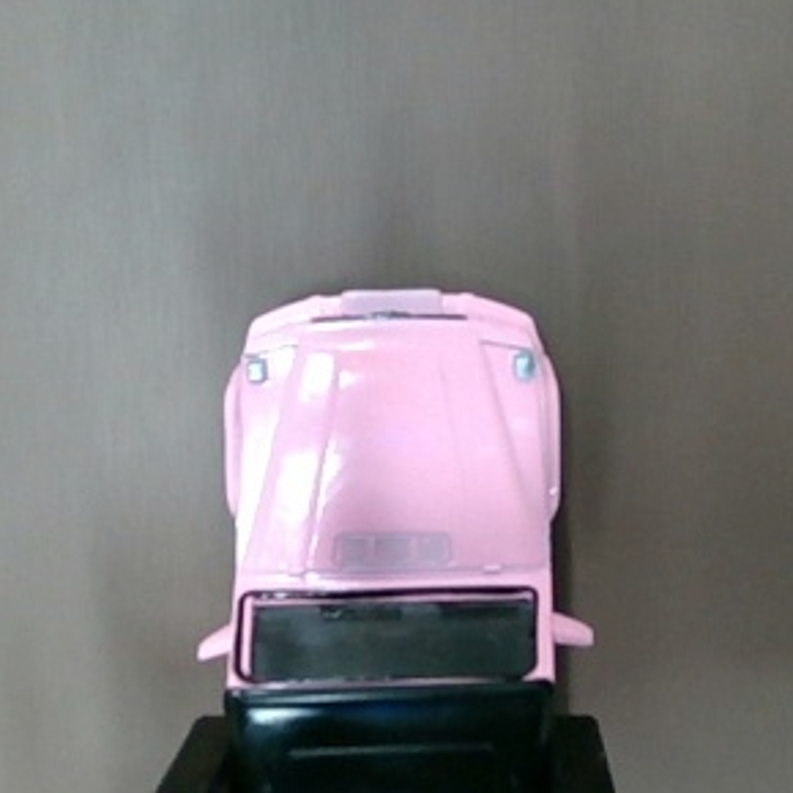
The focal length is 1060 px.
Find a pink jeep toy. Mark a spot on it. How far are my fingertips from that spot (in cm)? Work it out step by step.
Where the fingertips would meet: pixel (393, 770), depth ≈ 16.4 cm
Pink jeep toy: pixel (392, 414), depth ≈ 14.8 cm
Forward = object depth - fingertip depth = 14.8 - 16.4 = -1.6 cm
Right of the fingertips ≈ 0.1 cm
Down from the fingertips ≈ -5.6 cm
Straight-line distance = sqrt(forward^2 + right^2 + down^2) = sqrt((-1.6)^2 + 0.1^2 + (-5.6)^2) = 5.8 cm
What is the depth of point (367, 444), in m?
0.15
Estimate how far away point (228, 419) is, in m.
0.16
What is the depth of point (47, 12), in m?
0.17
